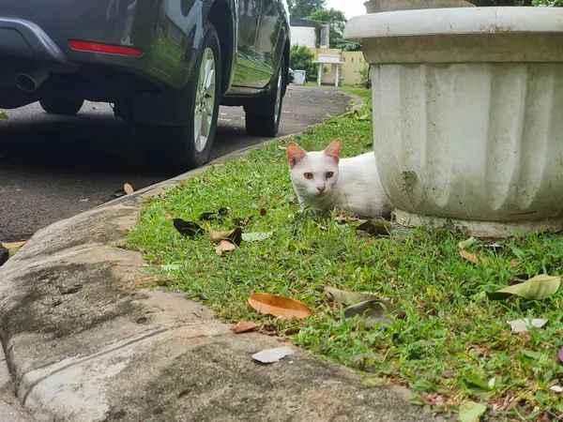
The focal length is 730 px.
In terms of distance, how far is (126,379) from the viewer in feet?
5.83

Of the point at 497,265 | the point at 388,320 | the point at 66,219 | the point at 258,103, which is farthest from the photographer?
the point at 258,103

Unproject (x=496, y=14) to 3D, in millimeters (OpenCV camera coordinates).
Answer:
(673, -615, 2293)

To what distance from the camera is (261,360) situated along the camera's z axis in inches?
68.4

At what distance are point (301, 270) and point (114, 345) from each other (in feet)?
2.24

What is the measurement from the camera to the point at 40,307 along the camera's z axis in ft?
7.56

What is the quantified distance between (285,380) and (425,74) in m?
1.35

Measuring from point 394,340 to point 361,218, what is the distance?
1465mm

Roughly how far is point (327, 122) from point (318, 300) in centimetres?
598

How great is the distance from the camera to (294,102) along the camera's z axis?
520 inches

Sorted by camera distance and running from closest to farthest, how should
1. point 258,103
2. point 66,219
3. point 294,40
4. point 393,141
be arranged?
point 393,141 → point 66,219 → point 258,103 → point 294,40

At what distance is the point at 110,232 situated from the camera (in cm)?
302

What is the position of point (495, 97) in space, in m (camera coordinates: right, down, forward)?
(0.72, -0.38, 2.46)

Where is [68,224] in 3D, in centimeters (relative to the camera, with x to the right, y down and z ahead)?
(-96, 6, 328)

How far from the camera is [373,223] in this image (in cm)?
284

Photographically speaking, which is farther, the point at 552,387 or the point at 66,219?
the point at 66,219

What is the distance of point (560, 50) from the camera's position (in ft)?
7.77

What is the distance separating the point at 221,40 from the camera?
531 cm

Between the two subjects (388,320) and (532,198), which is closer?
(388,320)

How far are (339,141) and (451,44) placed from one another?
0.96 m

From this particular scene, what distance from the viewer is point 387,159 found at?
9.13 feet

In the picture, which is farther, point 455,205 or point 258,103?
point 258,103

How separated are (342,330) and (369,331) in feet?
0.22
